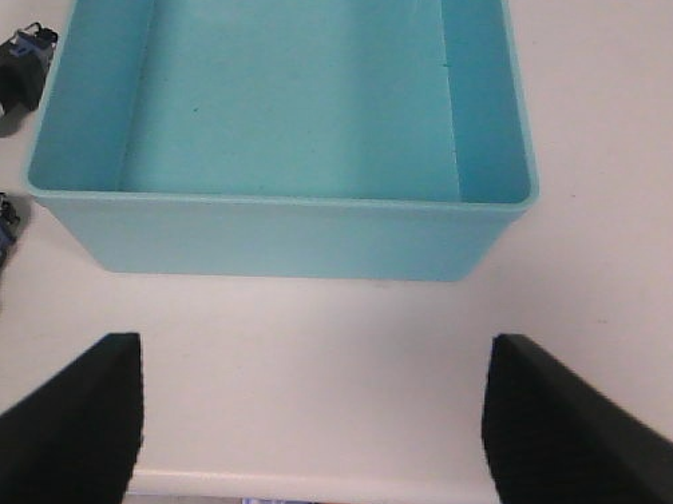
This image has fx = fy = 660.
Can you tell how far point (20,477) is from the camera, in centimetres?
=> Approx. 7.0 centimetres
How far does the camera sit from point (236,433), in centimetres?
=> Approx. 35.2 centimetres
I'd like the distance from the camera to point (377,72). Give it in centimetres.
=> Approx. 45.9 centimetres
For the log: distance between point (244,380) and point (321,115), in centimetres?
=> Approx. 18.4 centimetres
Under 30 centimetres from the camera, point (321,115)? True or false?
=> False
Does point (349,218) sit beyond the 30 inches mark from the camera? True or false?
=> False
